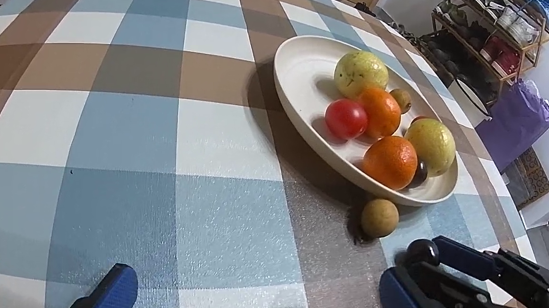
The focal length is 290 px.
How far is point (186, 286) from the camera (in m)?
0.145
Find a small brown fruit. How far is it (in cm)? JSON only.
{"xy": [380, 213], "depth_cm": 18.8}
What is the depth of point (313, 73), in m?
0.296
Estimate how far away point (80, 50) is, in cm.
21.4
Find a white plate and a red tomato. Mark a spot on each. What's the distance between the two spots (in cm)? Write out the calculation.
White plate: at (304, 59), depth: about 29.5 cm
Red tomato: at (346, 117), depth: about 22.7 cm
Difference in the image plane: about 8.3 cm
Depth difference = 29.5 - 22.7 = 6.8 cm
Total distance = sqrt(difference in the image plane^2 + depth difference^2) = sqrt(8.3^2 + 6.8^2) = 10.7 cm
